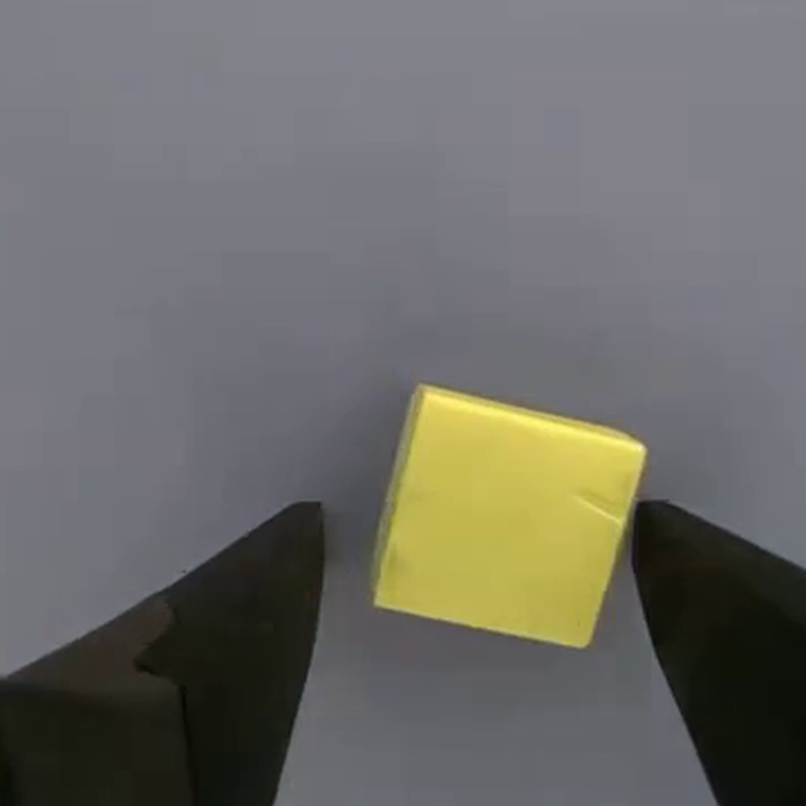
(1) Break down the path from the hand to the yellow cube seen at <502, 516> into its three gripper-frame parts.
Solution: 0.1 inches to the right, then 0.5 inches up, then 0.7 inches back
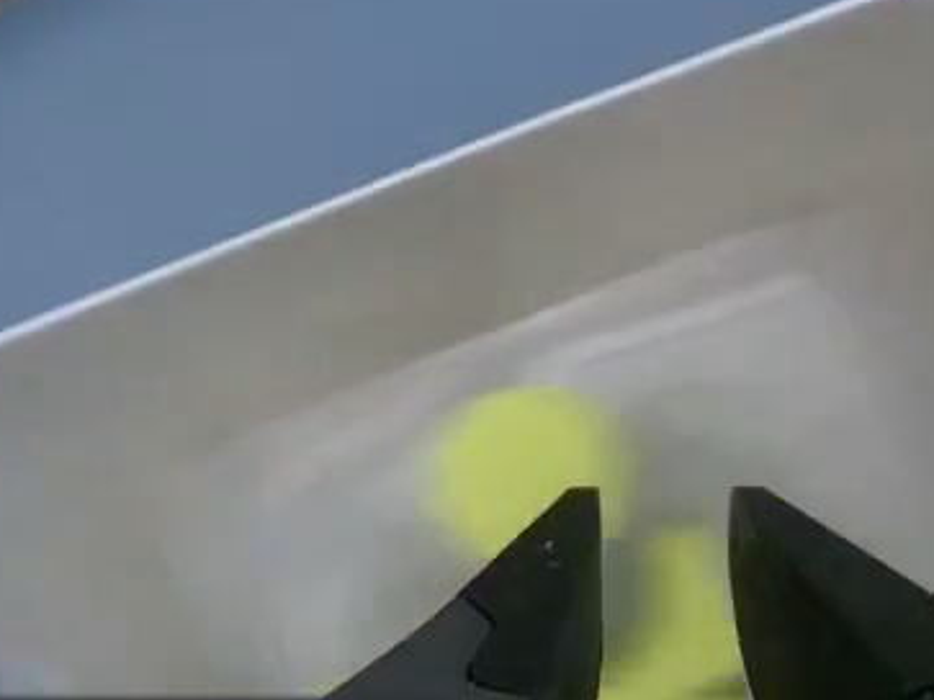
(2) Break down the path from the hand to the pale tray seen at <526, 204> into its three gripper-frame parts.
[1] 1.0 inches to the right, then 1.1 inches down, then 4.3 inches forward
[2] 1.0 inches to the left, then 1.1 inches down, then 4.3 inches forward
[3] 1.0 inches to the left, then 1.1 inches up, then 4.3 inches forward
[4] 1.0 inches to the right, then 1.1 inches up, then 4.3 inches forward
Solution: 3
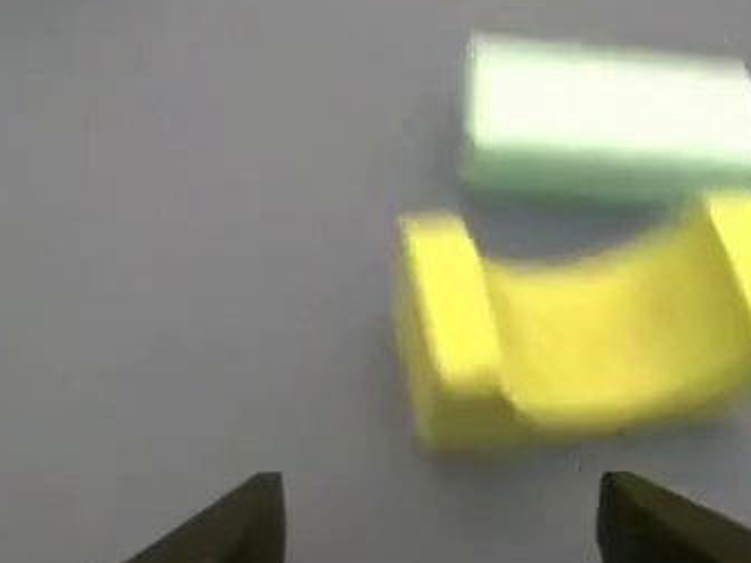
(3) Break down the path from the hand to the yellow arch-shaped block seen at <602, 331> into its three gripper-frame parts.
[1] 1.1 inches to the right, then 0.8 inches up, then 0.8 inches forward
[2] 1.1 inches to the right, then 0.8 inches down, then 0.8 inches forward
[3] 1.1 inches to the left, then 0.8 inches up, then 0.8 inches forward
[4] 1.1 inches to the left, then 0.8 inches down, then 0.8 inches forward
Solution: 1
